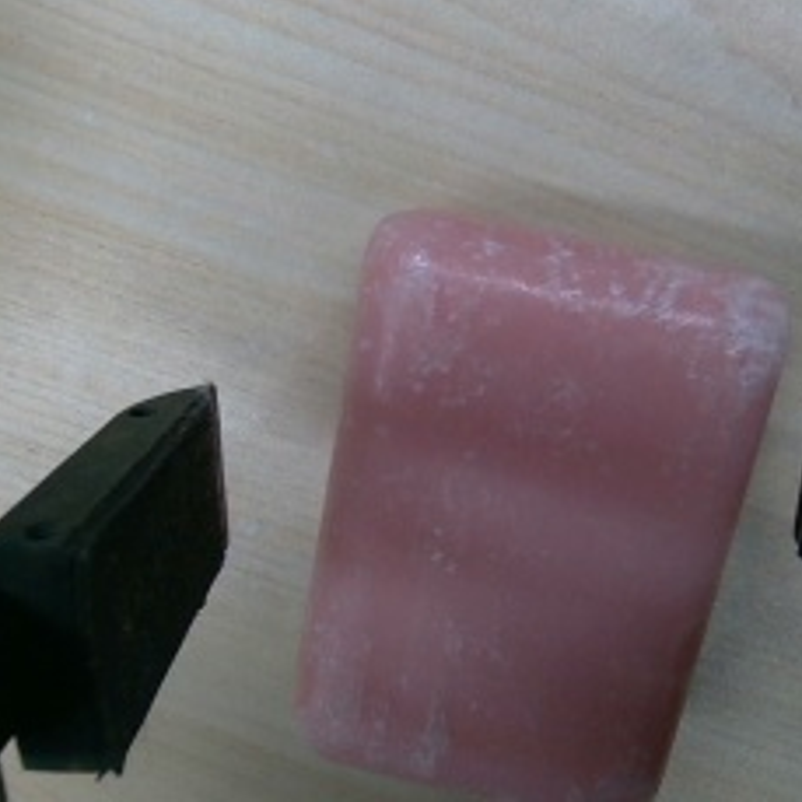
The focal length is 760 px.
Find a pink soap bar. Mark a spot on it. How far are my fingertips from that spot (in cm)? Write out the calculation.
Where the fingertips would meet: at (503, 425), depth ~ 11.2 cm
Pink soap bar: at (565, 362), depth ~ 9.0 cm
Forward = object depth - fingertip depth = 9.0 - 11.2 = -2.2 cm
Right of the fingertips ~ 0.6 cm
Down from the fingertips ~ -0.9 cm
Total distance = sqrt(forward**2 + right**2 + down**2) = sqrt((-2.2)**2 + 0.6**2 + (-0.9)**2) = 2.5 cm
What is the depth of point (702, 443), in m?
0.09
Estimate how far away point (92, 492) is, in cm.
7.0
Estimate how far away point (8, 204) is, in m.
0.12
